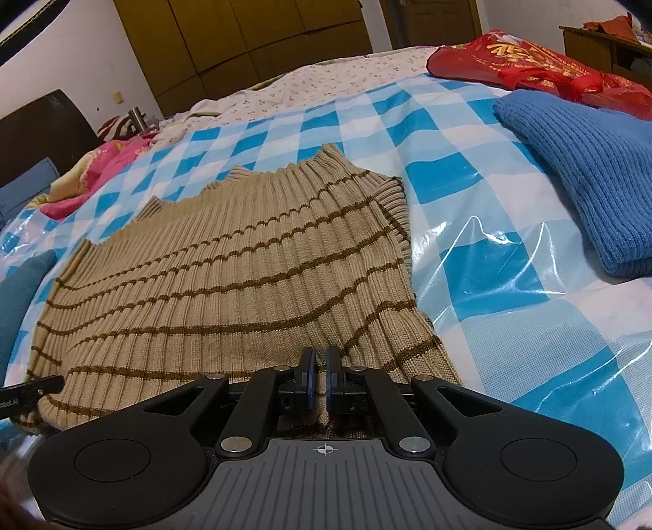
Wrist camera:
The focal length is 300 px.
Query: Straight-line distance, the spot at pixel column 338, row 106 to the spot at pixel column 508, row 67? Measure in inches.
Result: 11.7in.
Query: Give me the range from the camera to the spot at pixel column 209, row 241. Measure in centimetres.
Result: 20.3cm.
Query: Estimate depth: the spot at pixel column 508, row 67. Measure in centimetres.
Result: 33.0cm.
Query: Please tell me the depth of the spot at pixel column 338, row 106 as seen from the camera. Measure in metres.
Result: 0.417m.
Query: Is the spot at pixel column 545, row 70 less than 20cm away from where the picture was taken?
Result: No.
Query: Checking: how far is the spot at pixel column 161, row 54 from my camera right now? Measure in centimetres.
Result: 153.8cm.
